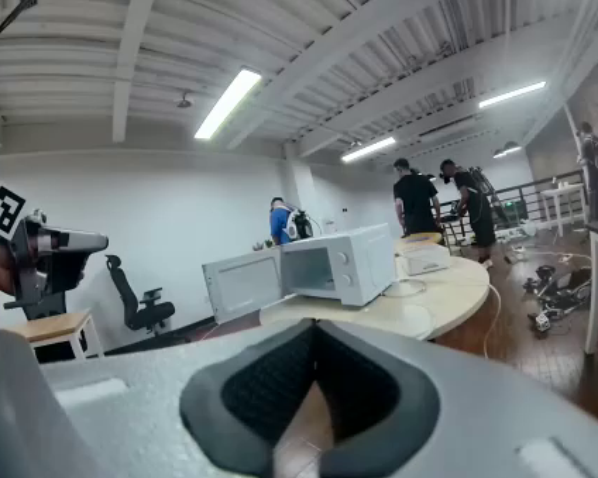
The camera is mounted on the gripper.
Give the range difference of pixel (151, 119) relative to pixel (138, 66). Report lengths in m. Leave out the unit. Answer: 0.90
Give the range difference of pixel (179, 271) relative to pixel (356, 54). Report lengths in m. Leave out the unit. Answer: 0.92
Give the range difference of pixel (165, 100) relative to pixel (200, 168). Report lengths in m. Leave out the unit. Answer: -0.92
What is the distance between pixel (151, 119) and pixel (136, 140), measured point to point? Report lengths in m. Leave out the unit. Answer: 0.36
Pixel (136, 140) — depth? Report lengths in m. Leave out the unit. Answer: 2.35
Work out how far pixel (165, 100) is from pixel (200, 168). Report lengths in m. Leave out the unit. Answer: 1.11
